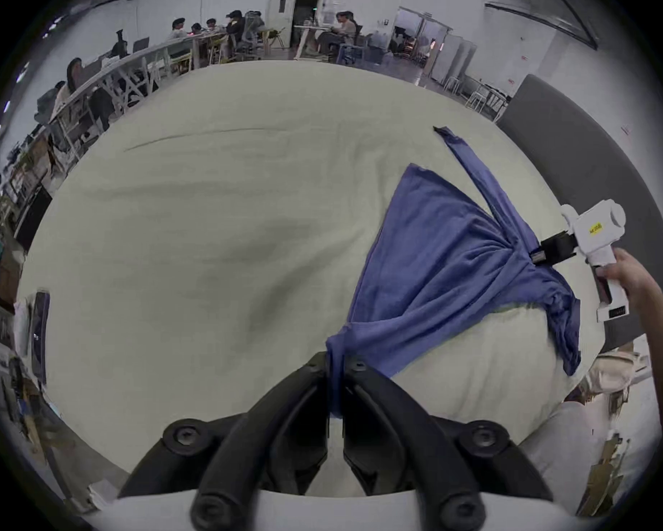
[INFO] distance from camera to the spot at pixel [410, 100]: 22.1 inches
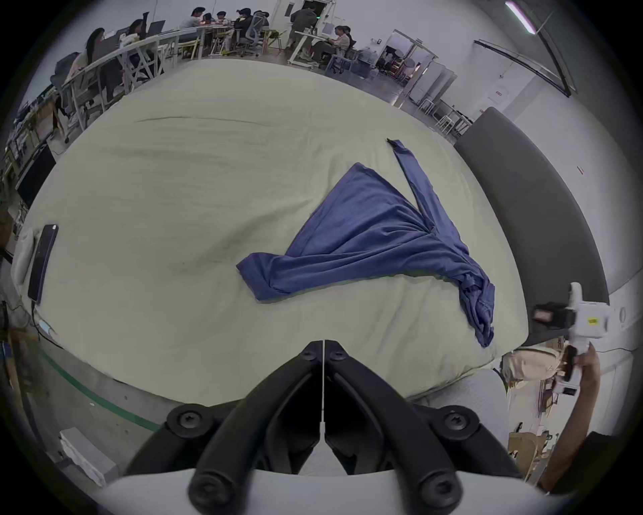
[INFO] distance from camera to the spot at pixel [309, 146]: 15.5 inches
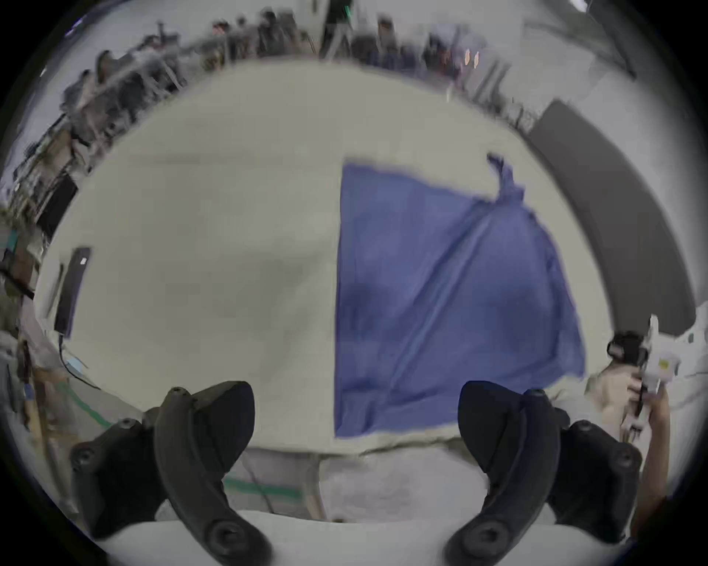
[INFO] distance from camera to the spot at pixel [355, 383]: 8.1 inches
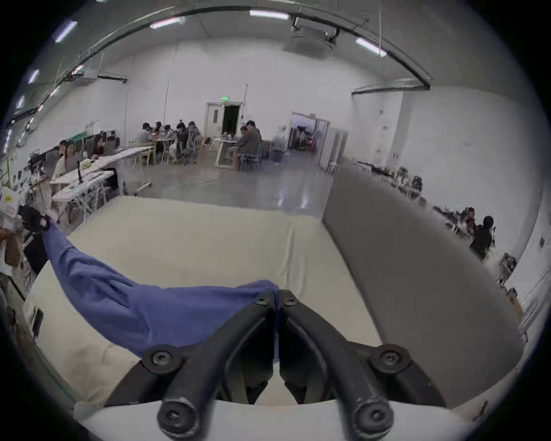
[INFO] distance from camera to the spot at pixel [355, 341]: 19.4 inches
